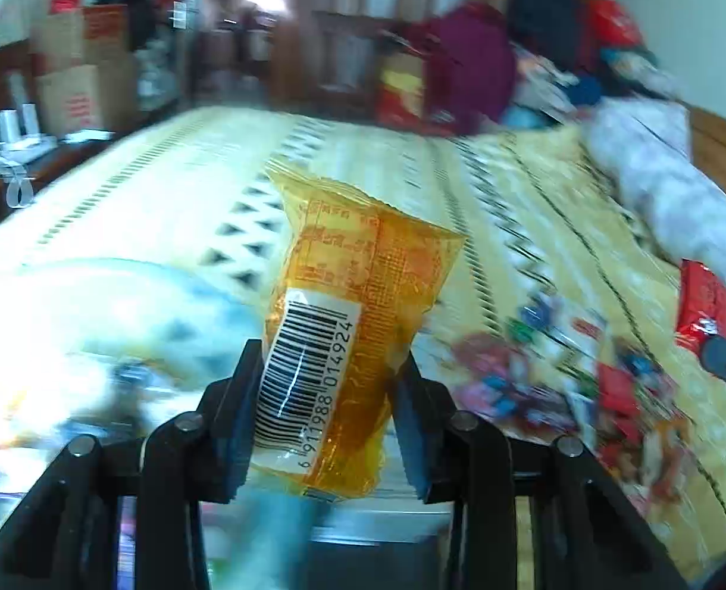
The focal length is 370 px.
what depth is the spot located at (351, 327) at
Approx. 101 mm.
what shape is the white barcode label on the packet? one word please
rectangular
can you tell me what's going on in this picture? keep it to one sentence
a black gripper is holding up a shiny orange-yellow packet with a barcode, with a patterned bed covered in small colourful wrapped items behind it.
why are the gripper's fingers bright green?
they aren't green, the gripper's fingers are black.
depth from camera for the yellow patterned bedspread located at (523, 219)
Approx. 793 mm.
